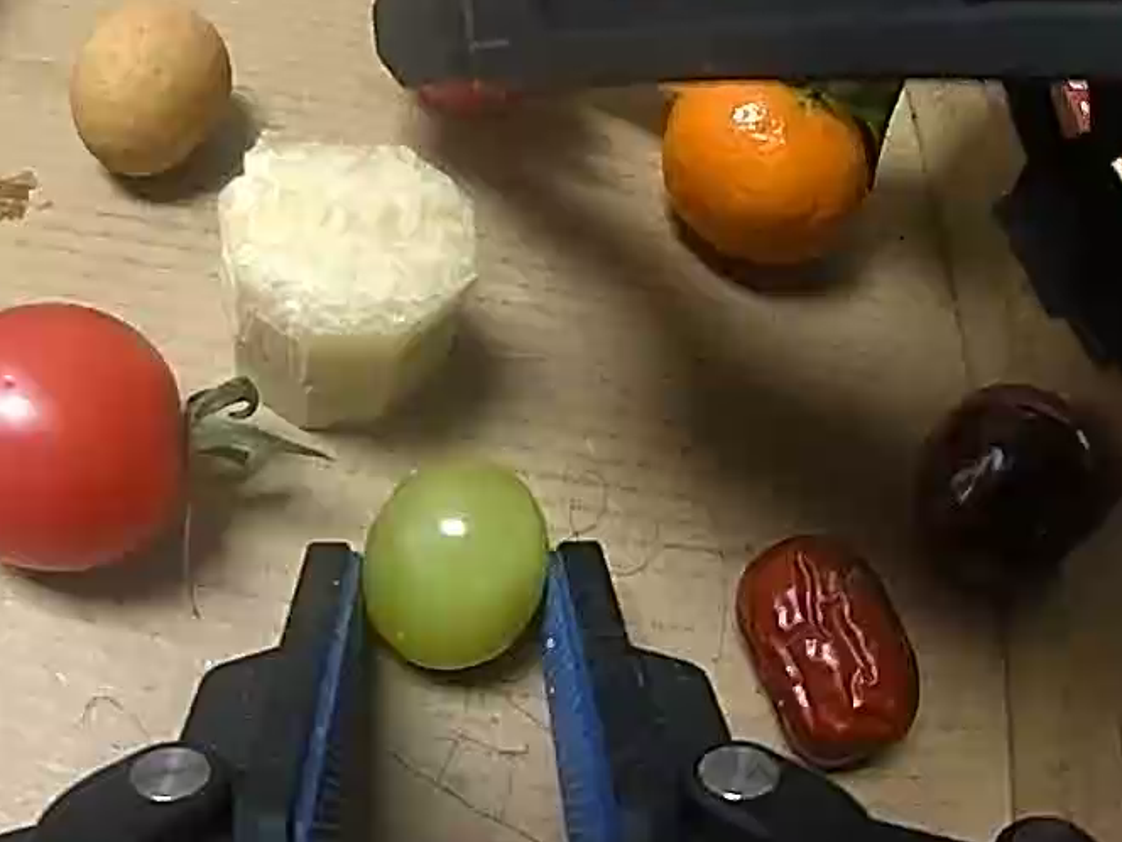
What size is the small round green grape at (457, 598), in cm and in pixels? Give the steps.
Actual span ~ 2.6 cm
Endpoints: (457, 459), (457, 675)
Span in the image = 675 - 459 = 216 px
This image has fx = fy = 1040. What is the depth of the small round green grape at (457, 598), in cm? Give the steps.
Distance from the camera = focal length * actual span / span in the image = 1040 * 2.6 / 216 = 12.5 cm
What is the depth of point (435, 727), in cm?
12.3
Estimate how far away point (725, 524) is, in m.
0.14
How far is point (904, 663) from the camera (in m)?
0.12
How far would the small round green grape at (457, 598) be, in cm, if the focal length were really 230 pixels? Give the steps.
Distance from the camera = focal length * actual span / span in the image = 230 * 2.6 / 216 = 2.8 cm
